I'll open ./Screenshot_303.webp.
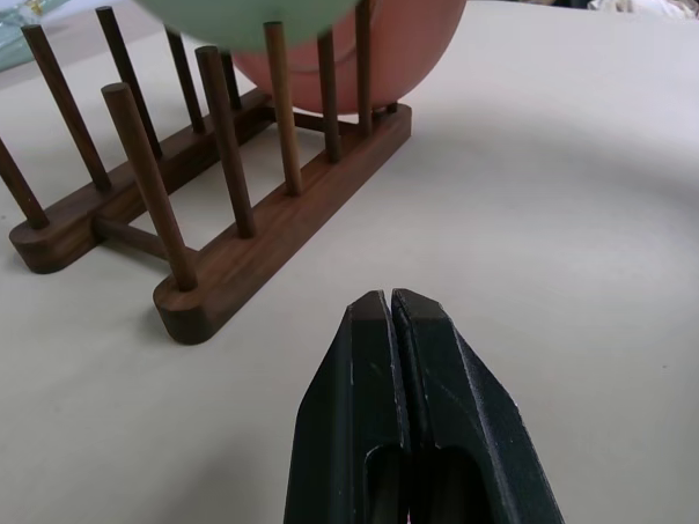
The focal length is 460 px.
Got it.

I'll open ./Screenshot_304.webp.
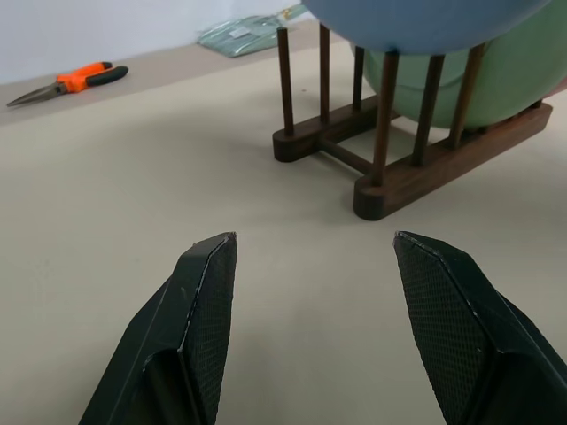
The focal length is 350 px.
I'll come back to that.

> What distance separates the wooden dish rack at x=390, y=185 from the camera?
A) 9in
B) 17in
A) 9in
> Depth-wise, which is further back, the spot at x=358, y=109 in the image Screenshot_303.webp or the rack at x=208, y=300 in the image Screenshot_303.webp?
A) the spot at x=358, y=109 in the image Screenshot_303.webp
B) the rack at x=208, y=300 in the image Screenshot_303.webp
A) the spot at x=358, y=109 in the image Screenshot_303.webp
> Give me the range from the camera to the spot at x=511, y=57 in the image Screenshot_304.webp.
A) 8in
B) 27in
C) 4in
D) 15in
A) 8in
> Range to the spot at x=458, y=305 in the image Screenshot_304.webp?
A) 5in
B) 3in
B) 3in
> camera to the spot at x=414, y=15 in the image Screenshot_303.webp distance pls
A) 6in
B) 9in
B) 9in
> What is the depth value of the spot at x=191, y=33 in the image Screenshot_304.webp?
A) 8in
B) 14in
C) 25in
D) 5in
C) 25in
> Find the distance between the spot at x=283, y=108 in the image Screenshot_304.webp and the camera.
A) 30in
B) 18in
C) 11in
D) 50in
C) 11in
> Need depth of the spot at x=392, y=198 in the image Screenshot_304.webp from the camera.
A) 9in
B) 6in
A) 9in
